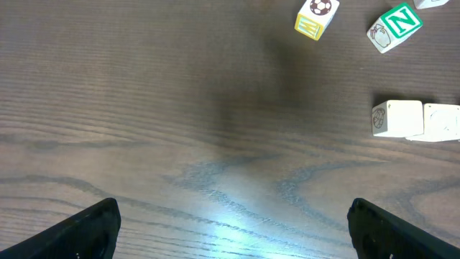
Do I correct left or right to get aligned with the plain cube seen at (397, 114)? Right.
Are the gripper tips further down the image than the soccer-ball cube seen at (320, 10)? Yes.
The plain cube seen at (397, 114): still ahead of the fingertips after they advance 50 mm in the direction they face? Yes.
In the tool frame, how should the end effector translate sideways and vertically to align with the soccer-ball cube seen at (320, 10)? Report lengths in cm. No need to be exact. Right 9 cm, up 8 cm.
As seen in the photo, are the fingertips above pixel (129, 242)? Yes.
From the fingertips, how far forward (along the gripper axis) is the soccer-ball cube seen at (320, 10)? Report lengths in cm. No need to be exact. 19 cm.
